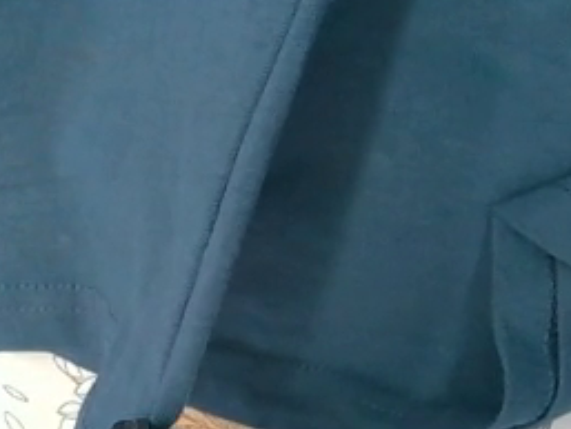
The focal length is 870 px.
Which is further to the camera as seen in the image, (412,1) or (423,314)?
(423,314)

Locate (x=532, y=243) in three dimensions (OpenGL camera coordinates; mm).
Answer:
(50, -7, -189)

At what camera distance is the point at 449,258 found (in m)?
0.199

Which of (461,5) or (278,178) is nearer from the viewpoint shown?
(461,5)

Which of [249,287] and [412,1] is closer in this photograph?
[412,1]

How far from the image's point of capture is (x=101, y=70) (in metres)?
0.203

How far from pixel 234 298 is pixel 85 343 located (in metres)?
0.047

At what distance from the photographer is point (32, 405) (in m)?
0.257

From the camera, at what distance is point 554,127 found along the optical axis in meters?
0.183

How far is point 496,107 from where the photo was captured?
0.606ft

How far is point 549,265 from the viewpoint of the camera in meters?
0.187

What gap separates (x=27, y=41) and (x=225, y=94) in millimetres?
59

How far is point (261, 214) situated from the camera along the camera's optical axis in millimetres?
207

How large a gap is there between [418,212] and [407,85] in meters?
0.028

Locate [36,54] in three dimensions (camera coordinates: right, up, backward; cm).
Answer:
(-5.9, 3.8, -20.7)

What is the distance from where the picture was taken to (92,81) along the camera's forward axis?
205mm

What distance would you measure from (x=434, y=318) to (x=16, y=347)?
4.63 inches

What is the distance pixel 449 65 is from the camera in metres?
0.184

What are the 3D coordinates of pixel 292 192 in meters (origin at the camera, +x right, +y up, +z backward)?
(0.001, 0.005, -0.204)

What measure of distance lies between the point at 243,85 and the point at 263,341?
7.2cm

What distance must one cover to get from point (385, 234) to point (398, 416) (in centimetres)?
4.4
